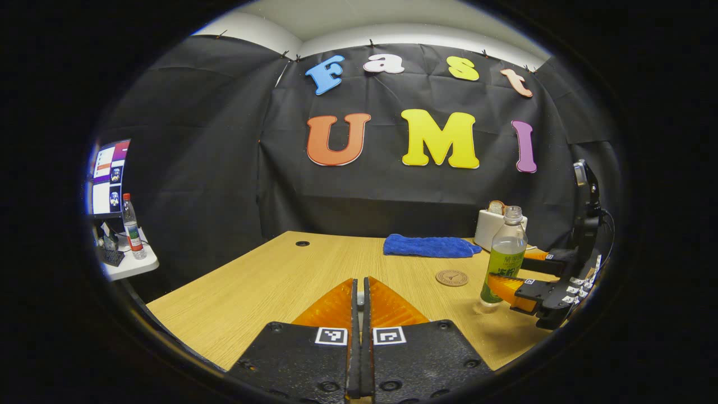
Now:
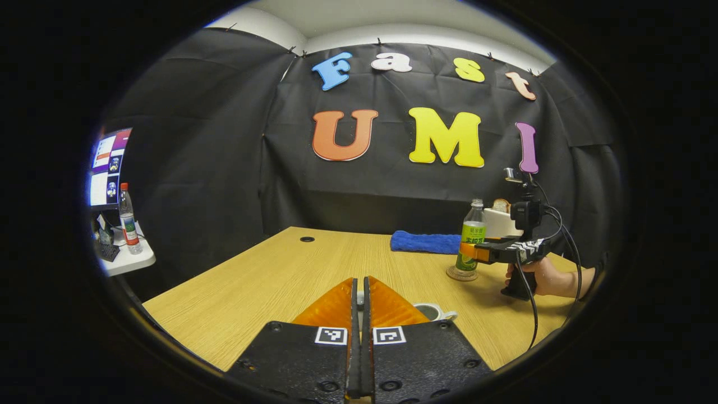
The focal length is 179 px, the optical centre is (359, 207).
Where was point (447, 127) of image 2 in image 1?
[441, 128]
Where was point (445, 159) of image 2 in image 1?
[439, 161]
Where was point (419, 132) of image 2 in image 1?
[412, 134]
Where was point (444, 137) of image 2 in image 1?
[437, 139]
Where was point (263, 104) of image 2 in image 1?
[259, 111]
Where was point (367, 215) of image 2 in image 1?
[362, 219]
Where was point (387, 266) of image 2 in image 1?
[379, 270]
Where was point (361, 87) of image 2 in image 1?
[354, 90]
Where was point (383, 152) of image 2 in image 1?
[376, 156]
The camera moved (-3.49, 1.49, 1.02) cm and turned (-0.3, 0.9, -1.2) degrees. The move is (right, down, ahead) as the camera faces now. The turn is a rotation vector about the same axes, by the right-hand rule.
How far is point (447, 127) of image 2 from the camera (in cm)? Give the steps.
Match in image 1: (441, 128)
Lens distortion: too large to triangulate
Estimated depth: about 64.7 cm
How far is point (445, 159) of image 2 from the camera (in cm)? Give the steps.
Match in image 1: (439, 161)
Lens distortion: too large to triangulate
Estimated depth: about 66.6 cm
